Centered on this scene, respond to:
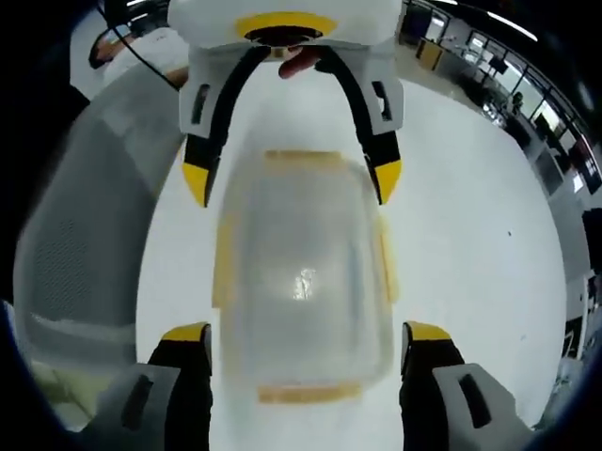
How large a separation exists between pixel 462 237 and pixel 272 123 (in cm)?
33.5

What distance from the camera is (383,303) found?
0.19m

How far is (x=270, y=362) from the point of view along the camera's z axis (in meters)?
0.16

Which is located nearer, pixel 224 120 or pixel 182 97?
pixel 182 97

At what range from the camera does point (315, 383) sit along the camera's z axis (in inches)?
5.96

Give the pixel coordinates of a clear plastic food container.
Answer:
(301,272)

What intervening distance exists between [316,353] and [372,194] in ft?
0.63

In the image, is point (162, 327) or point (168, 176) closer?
point (162, 327)

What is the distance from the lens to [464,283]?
195mm

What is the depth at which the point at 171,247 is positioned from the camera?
196mm

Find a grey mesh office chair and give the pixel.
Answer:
[85, 225]

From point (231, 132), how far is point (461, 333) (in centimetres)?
43.3

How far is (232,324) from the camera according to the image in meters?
0.17

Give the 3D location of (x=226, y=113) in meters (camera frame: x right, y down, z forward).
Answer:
(-0.048, -0.073, 0.100)

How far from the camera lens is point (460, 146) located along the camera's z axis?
309mm

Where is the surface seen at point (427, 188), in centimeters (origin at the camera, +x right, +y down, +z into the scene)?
(18.1, -6.3, 24.8)

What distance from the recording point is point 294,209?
22.2 centimetres

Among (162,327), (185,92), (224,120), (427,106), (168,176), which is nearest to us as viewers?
(185,92)

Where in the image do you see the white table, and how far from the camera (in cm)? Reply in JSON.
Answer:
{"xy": [460, 235], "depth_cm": 22.2}

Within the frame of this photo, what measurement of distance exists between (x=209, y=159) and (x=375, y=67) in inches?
4.56
